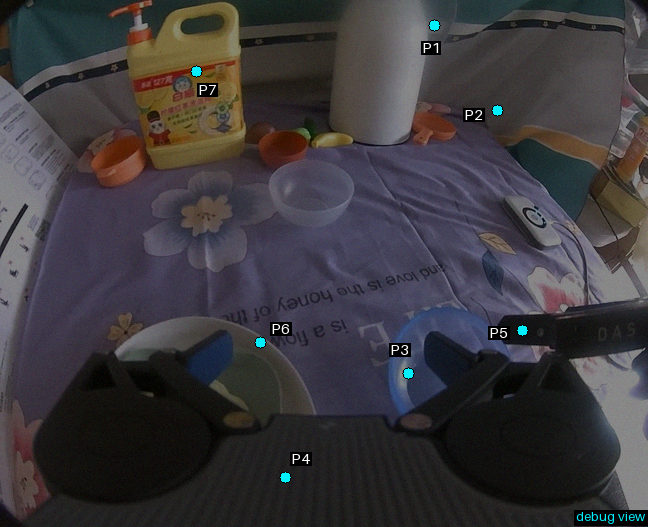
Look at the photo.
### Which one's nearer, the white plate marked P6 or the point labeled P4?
the point labeled P4

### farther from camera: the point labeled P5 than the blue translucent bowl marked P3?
no

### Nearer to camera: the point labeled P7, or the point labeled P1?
the point labeled P7

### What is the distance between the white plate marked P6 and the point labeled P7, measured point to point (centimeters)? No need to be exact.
32 cm

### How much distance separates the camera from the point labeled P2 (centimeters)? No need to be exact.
58 cm

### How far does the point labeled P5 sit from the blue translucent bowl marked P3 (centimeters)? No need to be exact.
10 cm

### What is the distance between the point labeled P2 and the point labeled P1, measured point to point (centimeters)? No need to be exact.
29 cm

